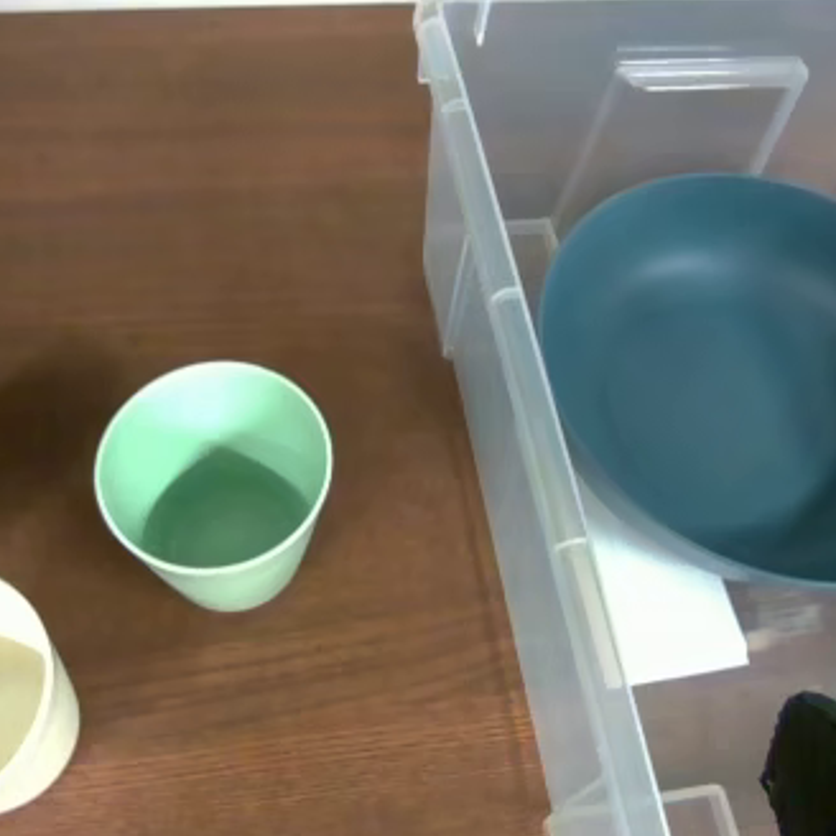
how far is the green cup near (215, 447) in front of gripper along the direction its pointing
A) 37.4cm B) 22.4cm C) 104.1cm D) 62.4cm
B)
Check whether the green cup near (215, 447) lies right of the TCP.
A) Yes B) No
B)
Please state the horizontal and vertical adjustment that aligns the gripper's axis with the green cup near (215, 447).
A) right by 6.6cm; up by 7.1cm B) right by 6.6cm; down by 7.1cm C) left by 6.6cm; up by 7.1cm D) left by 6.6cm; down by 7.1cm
D)
